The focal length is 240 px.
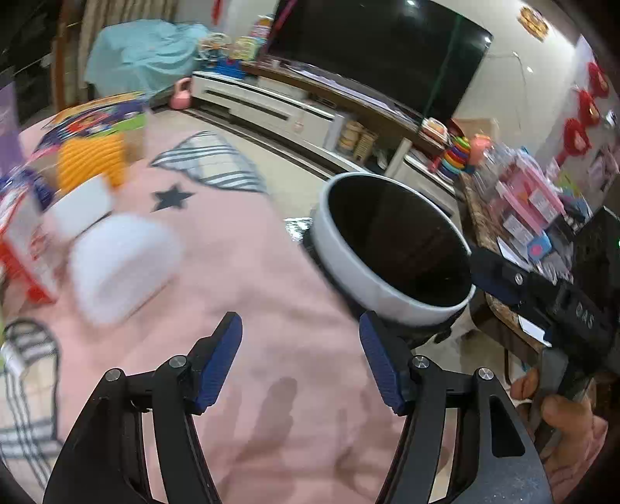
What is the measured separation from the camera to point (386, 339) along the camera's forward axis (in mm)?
88

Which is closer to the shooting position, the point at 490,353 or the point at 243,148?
the point at 490,353

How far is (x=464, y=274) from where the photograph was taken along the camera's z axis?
23.5 cm

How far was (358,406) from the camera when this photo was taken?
0.459 feet

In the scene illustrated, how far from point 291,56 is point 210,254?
150.7 centimetres

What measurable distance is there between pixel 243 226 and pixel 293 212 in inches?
31.85

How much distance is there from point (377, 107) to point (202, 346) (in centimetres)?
127.8

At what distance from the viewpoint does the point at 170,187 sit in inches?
8.73

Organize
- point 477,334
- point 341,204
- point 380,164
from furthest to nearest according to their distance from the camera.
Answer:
point 380,164 > point 477,334 > point 341,204

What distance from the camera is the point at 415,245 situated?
1.074 ft

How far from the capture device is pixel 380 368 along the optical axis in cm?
8.2

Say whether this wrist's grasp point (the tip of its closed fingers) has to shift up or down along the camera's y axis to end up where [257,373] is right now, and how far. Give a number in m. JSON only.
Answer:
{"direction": "down", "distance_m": 0.042}

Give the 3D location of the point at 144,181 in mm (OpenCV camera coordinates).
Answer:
(-170, -81, 215)

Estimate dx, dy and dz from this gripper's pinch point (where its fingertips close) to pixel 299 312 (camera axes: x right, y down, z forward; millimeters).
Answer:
(1, 8, 45)

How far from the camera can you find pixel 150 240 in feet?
0.425

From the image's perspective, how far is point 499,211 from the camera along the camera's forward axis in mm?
482

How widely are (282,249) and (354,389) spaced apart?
0.129m

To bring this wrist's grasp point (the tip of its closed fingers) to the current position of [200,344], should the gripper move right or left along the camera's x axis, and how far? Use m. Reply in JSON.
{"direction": "left", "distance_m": 0.039}

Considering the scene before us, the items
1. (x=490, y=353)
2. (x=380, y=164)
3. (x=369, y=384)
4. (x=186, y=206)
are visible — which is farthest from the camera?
(x=380, y=164)

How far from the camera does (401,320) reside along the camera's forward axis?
18.4 centimetres

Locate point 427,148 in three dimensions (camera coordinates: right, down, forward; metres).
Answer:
(0.628, -0.518, 0.963)

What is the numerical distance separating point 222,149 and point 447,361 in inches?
32.05

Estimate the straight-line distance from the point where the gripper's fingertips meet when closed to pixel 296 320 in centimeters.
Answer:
4.3

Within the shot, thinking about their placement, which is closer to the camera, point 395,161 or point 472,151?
point 472,151

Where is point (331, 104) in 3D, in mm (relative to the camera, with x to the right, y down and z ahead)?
(187, -845, 1141)

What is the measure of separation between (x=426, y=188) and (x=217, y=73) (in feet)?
5.095
